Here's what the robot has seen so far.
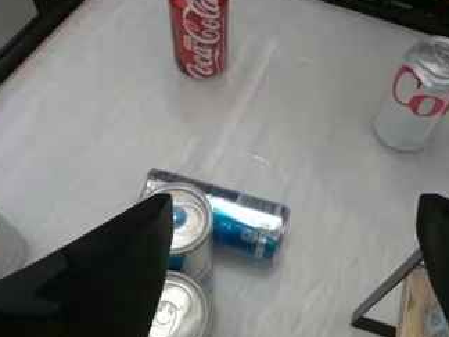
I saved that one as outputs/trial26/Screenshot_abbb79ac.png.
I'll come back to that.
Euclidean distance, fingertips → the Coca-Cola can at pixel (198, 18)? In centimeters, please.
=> 38.5 centimetres
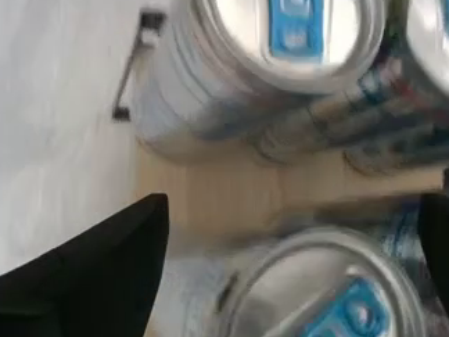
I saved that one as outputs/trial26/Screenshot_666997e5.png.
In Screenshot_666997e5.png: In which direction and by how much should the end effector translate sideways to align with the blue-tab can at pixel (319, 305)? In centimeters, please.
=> 0.5 centimetres to the right
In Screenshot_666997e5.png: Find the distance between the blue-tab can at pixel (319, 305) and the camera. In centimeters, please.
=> 10.0 centimetres
